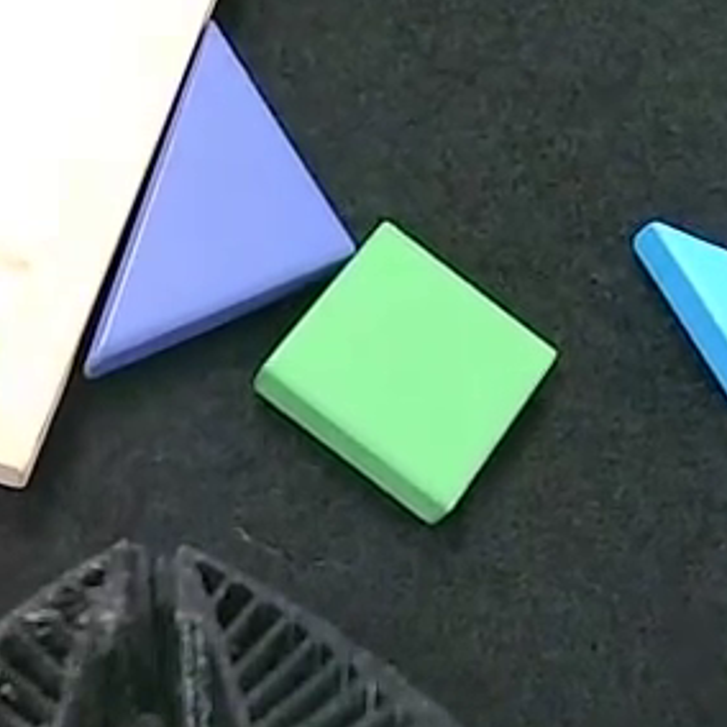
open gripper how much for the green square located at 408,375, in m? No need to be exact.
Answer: 0.03
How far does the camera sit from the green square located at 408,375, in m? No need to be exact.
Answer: 0.18
